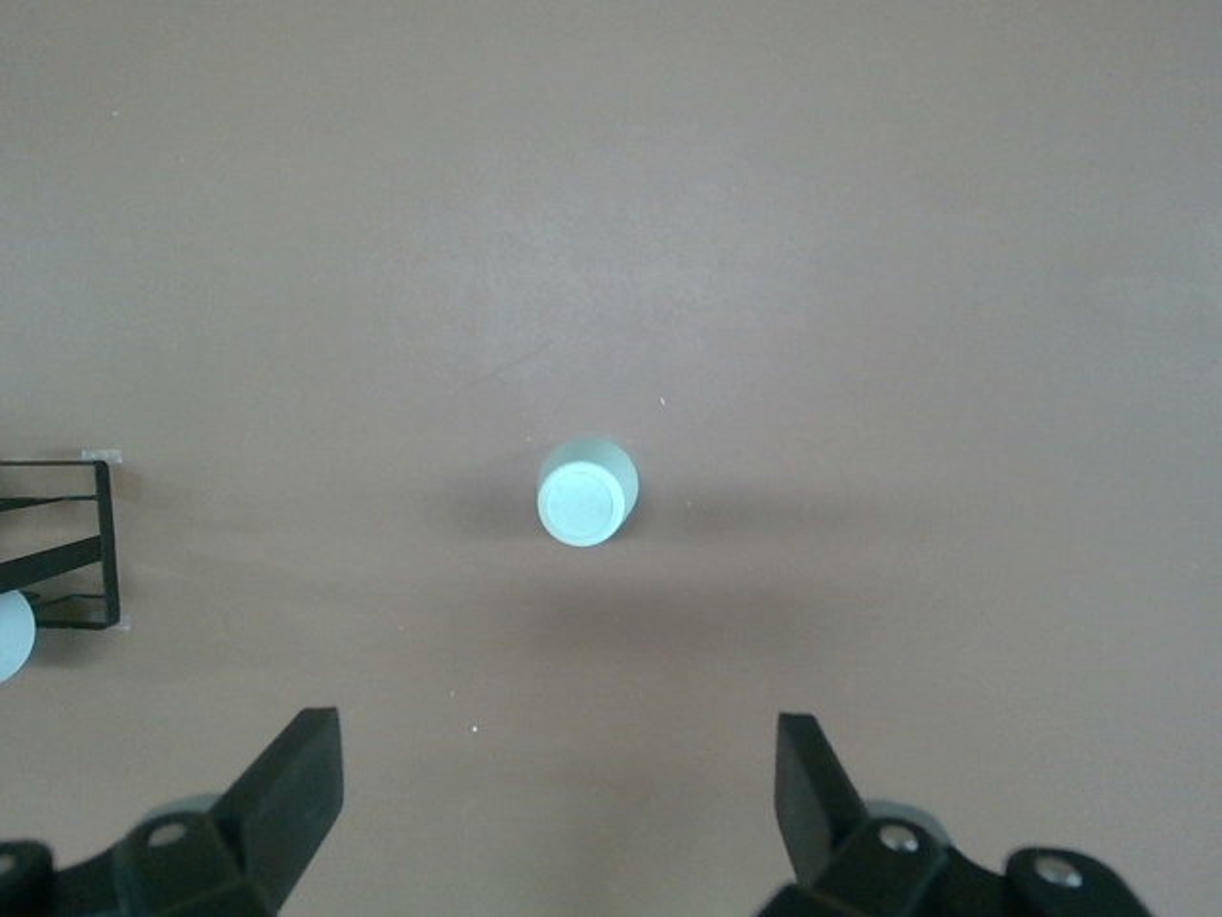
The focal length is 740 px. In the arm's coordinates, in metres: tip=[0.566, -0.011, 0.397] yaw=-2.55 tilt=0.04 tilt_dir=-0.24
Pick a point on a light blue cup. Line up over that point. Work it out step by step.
Light blue cup: at (587, 478)
Where the gripper would land: (606, 510)
Gap right in the image ≈ -0.012 m
Gap up in the image ≈ 0.021 m
Image right, in the arm's axes = (cos(yaw), sin(yaw)) = (cos(-2.55), sin(-2.55)) = (-0.830, -0.558)
Image up, in the arm's axes = (-sin(yaw), cos(yaw)) = (0.558, -0.830)
Move = gap right × image right + gap up × image up = -0.012 × (-0.830, -0.558) + 0.021 × (0.558, -0.830) = (0.022, -0.011) m
New position = tip + move = (0.566, -0.011) + (0.022, -0.011) = (0.588, -0.022) m
Length of the move = √(0.022² + (-0.011)²) = 0.025 m
Lined up already (within 0.02 m)? 0.025 ≥ 0.02, so no
